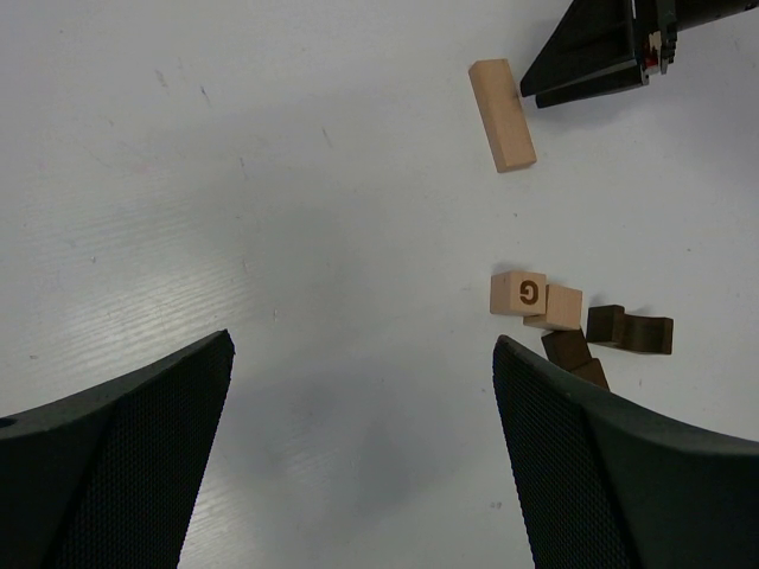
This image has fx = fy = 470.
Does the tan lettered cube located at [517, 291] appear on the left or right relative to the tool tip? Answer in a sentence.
In the photo, the tan lettered cube located at [517, 291] is found to the right of the gripper.
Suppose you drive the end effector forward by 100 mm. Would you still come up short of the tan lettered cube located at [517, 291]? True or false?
true
